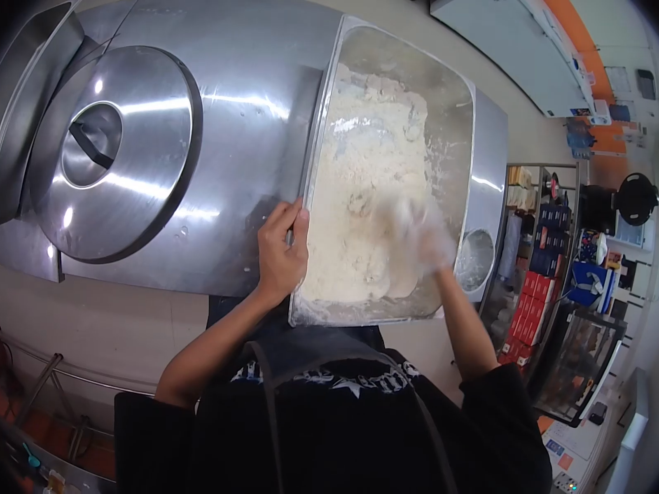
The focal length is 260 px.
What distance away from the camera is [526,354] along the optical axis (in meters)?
1.41

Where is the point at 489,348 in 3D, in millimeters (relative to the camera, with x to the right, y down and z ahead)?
(278, 176, 353)

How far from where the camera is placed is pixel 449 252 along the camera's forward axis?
0.41 metres

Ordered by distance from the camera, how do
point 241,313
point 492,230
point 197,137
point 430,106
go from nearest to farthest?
1. point 241,313
2. point 197,137
3. point 430,106
4. point 492,230

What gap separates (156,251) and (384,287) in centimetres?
44.7

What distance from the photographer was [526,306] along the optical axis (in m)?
1.48

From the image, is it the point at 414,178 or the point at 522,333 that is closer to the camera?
the point at 414,178

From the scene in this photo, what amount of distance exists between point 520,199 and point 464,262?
1.52 metres

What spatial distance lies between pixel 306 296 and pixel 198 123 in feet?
1.20

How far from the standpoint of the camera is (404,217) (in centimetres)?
38.5

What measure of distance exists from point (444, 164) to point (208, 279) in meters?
0.54

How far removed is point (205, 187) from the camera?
1.357 feet

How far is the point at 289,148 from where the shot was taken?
0.50 m

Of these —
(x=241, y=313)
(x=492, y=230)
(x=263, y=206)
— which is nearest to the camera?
(x=241, y=313)

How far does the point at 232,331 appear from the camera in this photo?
0.31 m

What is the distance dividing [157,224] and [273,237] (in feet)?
0.82

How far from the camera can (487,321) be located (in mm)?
2193

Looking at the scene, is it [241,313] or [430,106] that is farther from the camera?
[430,106]

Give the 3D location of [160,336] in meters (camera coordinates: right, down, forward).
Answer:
(-0.997, 0.509, 1.182)

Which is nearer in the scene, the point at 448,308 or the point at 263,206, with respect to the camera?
the point at 448,308

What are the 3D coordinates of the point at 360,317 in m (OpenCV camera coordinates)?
(0.050, 0.115, 0.407)

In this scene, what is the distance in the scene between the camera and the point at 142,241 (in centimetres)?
37.0

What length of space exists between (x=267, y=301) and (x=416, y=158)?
45.1 centimetres
